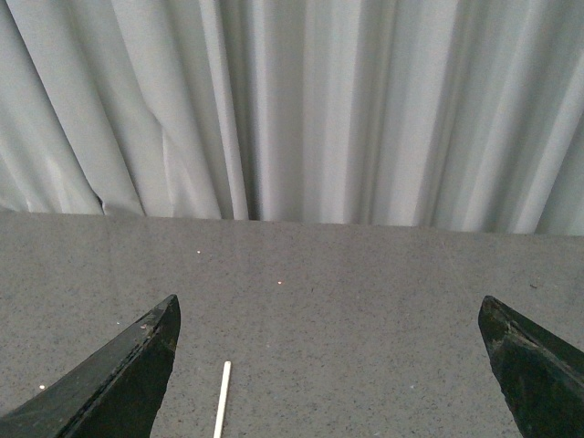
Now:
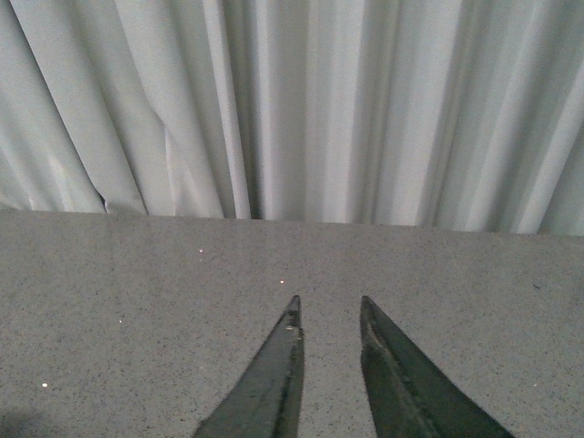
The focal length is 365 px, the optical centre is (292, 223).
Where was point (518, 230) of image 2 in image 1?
[515, 230]
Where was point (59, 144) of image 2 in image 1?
[57, 146]
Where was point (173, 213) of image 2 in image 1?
[171, 215]
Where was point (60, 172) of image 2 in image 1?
[58, 173]
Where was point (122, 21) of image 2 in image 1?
[119, 22]
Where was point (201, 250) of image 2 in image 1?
[198, 251]
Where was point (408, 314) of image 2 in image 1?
[405, 314]
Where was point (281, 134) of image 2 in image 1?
[278, 135]
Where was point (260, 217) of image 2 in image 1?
[258, 218]
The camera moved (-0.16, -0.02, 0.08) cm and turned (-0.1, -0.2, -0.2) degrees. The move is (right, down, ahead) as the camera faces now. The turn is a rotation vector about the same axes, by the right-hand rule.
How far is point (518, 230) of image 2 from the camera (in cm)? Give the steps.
In image 1: (515, 230)
Lens distortion: small
Without the rotation = (515, 230) rotated by (0.1, 0.2, 0.2) degrees = (517, 230)
Disparity in x = 517 - 518 = -1 px, too small to triangulate
Depth by eye ≈ 67.4 cm
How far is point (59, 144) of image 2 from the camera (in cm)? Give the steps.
In image 1: (57, 146)
Lens distortion: small
Without the rotation = (57, 146) rotated by (0.1, 0.2, 0.2) degrees = (59, 145)
Disparity in y = 145 - 144 = 1 px, too small to triangulate
Depth by eye ≈ 64.5 cm
